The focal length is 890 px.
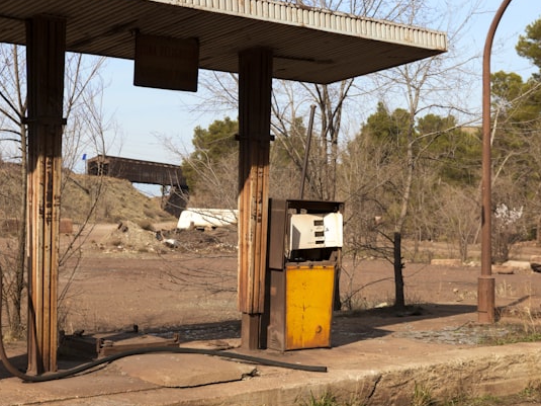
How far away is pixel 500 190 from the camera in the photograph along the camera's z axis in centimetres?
3807

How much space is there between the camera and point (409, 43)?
9.10 meters

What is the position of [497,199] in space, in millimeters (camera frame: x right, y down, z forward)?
(9621, -122, 37802)

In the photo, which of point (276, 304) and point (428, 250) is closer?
point (276, 304)

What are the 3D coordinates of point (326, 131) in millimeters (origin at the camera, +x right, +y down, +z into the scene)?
(908, -1172, 14545)

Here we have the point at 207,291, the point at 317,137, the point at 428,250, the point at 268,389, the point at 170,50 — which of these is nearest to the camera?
the point at 268,389

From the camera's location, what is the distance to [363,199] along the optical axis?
14988 mm

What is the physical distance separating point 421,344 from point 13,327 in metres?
4.55

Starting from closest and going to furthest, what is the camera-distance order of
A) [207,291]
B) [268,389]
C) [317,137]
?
[268,389]
[317,137]
[207,291]

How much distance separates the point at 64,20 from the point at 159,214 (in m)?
55.0

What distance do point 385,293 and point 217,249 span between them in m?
9.75

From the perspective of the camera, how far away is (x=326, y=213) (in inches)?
377

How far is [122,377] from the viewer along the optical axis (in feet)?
24.0

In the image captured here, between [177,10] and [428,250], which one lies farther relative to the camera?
[428,250]

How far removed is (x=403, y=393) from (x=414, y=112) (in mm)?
7683

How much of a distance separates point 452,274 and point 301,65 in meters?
18.8

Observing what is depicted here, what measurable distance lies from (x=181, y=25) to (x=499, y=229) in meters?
27.1

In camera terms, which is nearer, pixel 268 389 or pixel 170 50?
pixel 268 389

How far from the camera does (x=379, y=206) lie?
14723 millimetres

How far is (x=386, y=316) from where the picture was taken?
42.3ft

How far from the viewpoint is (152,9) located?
7.61 m

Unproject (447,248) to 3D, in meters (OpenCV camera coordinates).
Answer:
(7.50, 1.93, 37.61)

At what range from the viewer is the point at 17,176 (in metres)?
11.2
